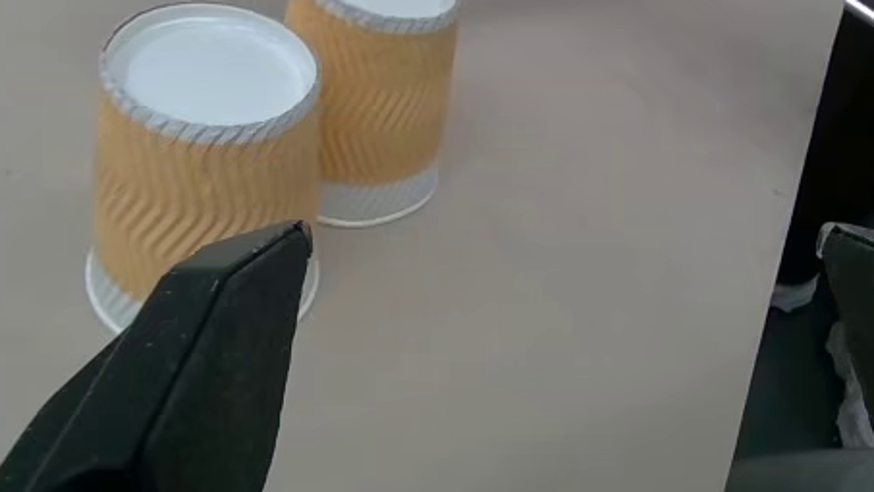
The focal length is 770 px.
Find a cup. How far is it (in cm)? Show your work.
Location: (211, 87)
Edges: (94, 163), (318, 177)
Size in the image = √((318 − 94)² + (177 − 163)²) = 224 px
Physical size ≈ 5.7 cm
Depth = focal length × physical size ÷ size in the image = 770 × 5.7 ÷ 224 = 19.6 cm
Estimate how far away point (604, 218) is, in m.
0.330
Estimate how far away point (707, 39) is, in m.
0.463
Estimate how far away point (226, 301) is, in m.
0.076
